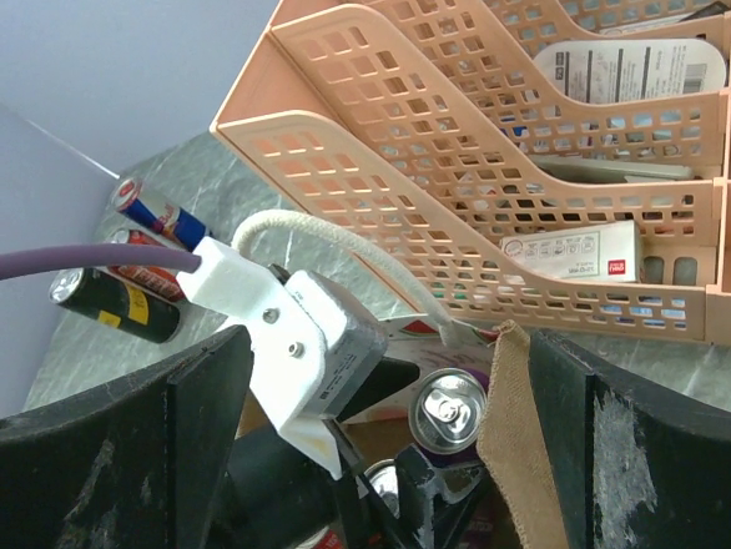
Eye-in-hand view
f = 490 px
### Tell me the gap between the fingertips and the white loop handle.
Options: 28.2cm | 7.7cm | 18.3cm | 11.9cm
11.9cm

